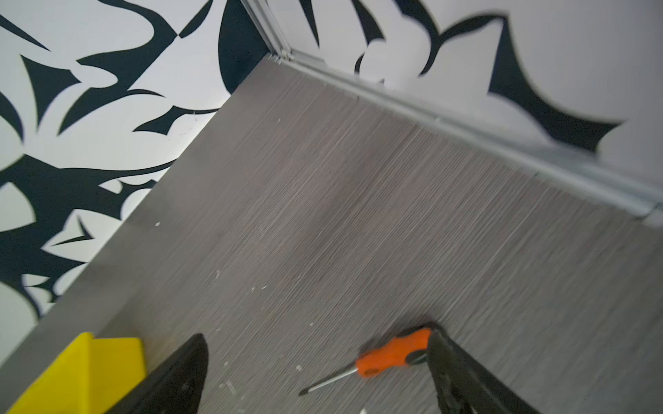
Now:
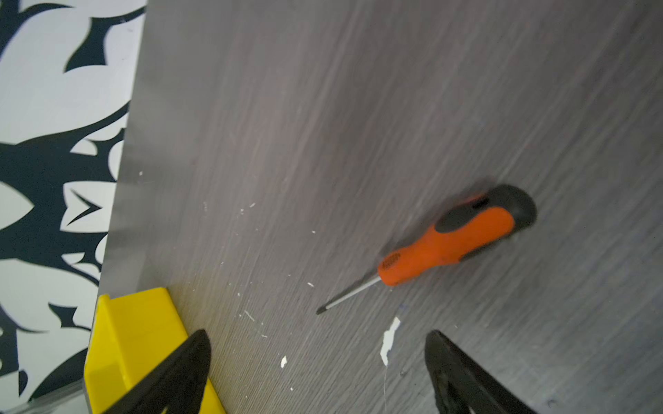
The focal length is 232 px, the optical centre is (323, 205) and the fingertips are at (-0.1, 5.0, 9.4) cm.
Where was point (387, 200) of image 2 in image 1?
[371, 315]
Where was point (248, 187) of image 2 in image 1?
[264, 272]
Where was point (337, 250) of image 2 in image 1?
[327, 344]
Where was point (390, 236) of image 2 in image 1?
[369, 342]
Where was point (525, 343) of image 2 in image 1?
out of view
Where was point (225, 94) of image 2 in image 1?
[266, 198]
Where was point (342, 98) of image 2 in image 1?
[352, 238]
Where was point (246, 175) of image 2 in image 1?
[266, 263]
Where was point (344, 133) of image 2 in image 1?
[348, 260]
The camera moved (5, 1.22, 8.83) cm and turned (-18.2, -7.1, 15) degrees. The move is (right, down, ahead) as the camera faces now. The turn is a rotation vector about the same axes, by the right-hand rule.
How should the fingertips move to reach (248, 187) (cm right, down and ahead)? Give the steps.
In image 1: (264, 272)
Lens distortion: small
Without the rotation = (264, 272) rotated by (18.2, 7.1, -15) degrees = (304, 205)
Shift in x = 304 - 248 = 56 px
Pixels from centre = 304 - 323 = -19 px
Depth = (focal length * move right - pixels from centre * move ahead) / shift = (232 * 5 - (-19) * 8.83) / 56 = (1160 - (-167.77)) / 56 = 1327.77 / 56 = 23.7 cm
Right of the camera = (x - centre x) * depth / focal length = (248 - 323) * 23.7 / 232 = -7.7 cm
Down from the camera = (y - centre y) * depth / focal length = (187 - 205) * 23.7 / 232 = -1.8 cm
From the fingertips = (right, down, depth) - fingertips = (-7.7, -1.8, 23.7) - (-0.1, 5.0, 9.4) = (-7.6, -6.8, 14.3) cm
Would closing now pinch that exact spot? no
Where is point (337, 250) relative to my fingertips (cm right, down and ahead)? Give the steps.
In image 1: (327, 344)
Lens distortion: small
Without the rotation = (327, 344) rotated by (18.2, 7.1, -15) degrees = (377, 251)
Shift in x = 377 - 337 = 40 px
Pixels from centre = 377 - 323 = 54 px
Depth = (focal length * move right - pixels from centre * move ahead) / shift = (232 * 5 - 54 * 8.83) / 40 = (1160 - 476.82) / 40 = 683.18 / 40 = 17.1 cm
Right of the camera: about 1.0 cm
Down from the camera: about 3.1 cm
From the fingertips = (right, down, depth) - fingertips = (1.0, 3.1, 17.1) - (-0.1, 5.0, 9.4) = (1.1, -1.9, 7.7) cm
Would closing now pinch that exact spot? no
